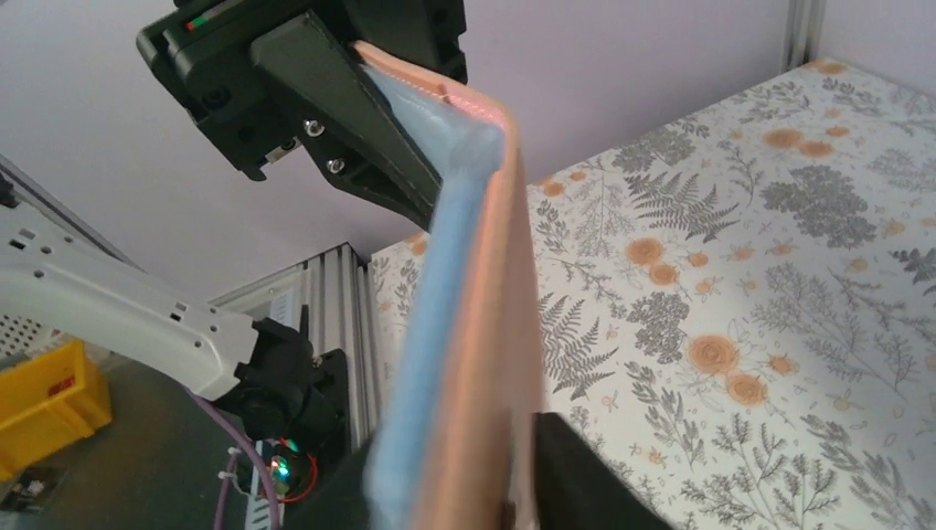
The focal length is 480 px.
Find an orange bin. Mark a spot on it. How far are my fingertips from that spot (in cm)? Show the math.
Where the fingertips would meet: pixel (479, 437), depth ≈ 9.5 cm
Orange bin: pixel (50, 422), depth ≈ 60.9 cm
Forward = object depth - fingertip depth = 60.9 - 9.5 = 51.4 cm
Right of the fingertips ≈ -54.7 cm
Down from the fingertips ≈ 16.4 cm
Distance = √(forward² + right² + down²) = √(51.4² + (-54.7)² + 16.4²) = 76.8 cm
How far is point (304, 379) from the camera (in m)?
0.44
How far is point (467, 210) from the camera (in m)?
0.09
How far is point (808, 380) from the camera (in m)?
0.39
